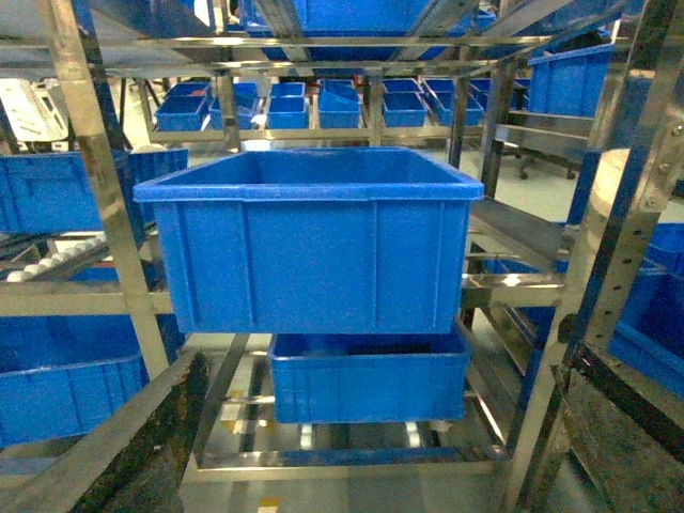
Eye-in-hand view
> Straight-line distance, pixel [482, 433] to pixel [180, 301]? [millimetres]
1005 mm.
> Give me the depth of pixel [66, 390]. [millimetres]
848 mm.
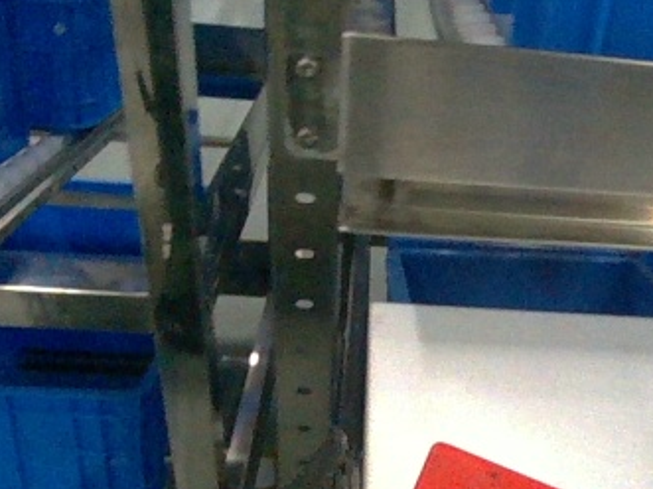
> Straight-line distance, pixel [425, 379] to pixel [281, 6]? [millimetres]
234 mm.
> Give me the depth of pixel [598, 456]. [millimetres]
400 mm.
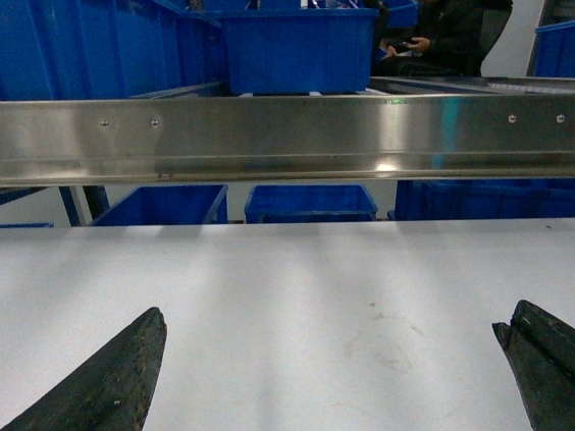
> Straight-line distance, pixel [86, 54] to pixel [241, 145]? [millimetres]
202 mm.
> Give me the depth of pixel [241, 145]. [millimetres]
487 mm.
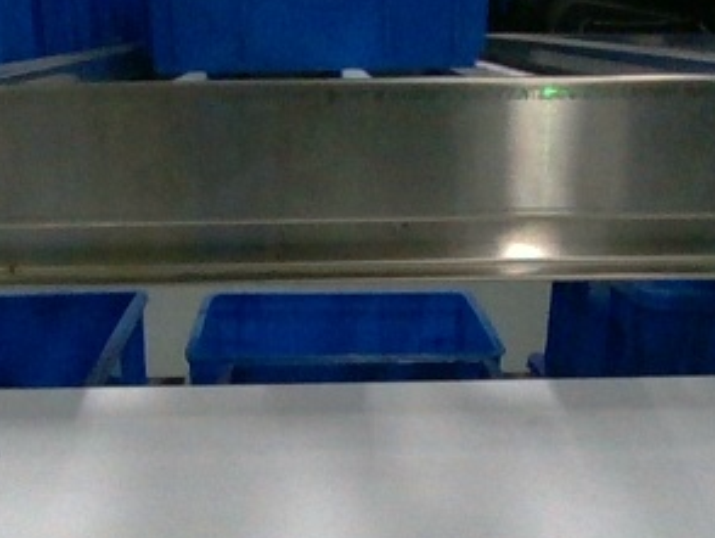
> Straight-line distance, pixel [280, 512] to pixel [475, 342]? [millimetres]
978 mm.
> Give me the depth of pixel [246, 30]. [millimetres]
953 mm.
